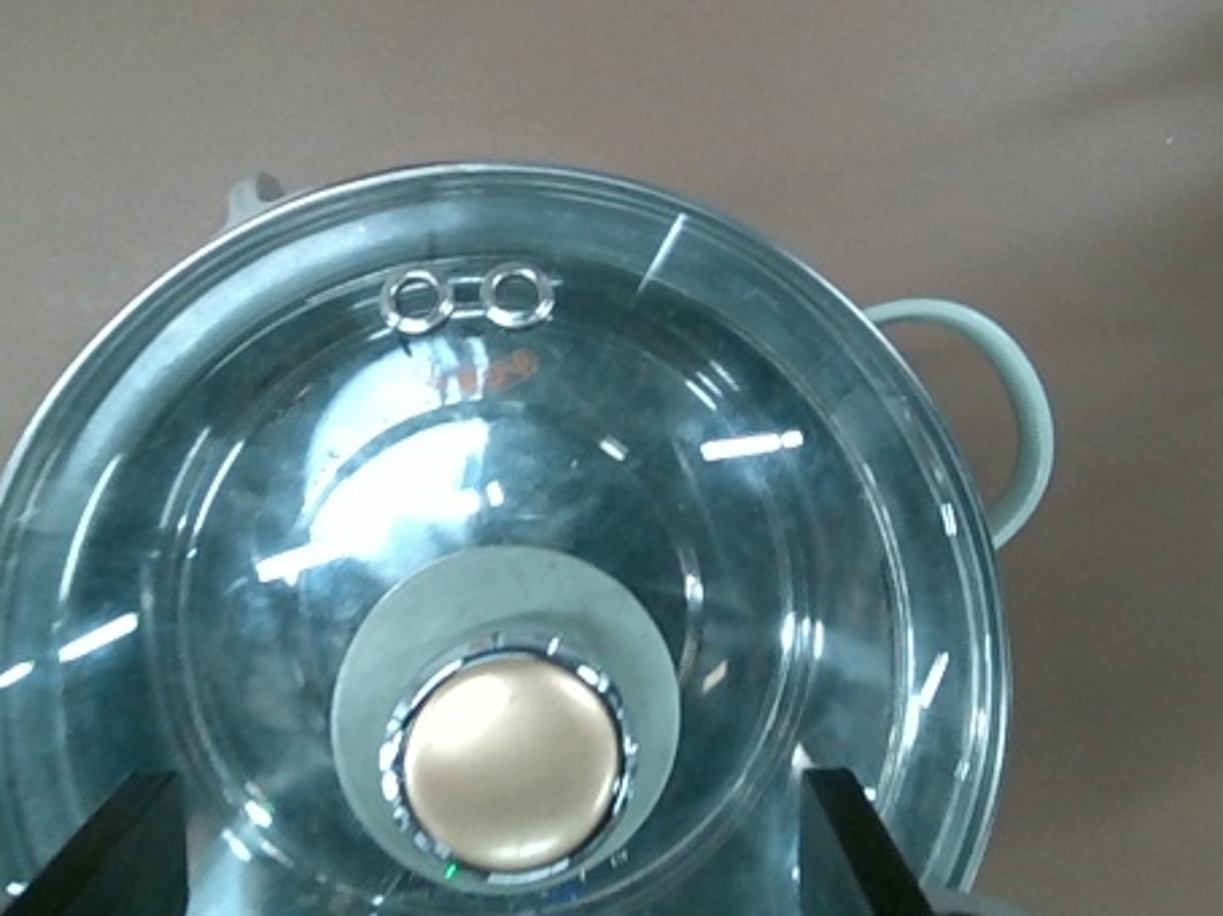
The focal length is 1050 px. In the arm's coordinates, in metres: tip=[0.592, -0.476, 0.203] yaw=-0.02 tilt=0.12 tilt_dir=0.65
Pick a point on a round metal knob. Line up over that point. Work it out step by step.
Round metal knob: pixel (513, 763)
Where the gripper would land: (492, 758)
Gap right in the image ≈ 0.003 m
Gap up in the image ≈ -0.001 m
Image right, in the arm's axes = (cos(yaw), sin(yaw)) = (cos(-0.02), sin(-0.02)) = (1.000, -0.020)
Image up, in the arm's axes = (-sin(yaw), cos(yaw)) = (0.020, 1.000)
Move = gap right × image right + gap up × image up = 0.003 × (1.000, -0.020) + (-0.001) × (0.020, 1.000) = (0.003, -0.001) m
Target = tip + move = (0.592, -0.476) + (0.003, -0.001) = (0.595, -0.477) m
Distance to move = √(0.003² + (-0.001)²) = 0.003 m
Lined up before the move (within 0.02 m)? 0.003 < 0.02, so yes
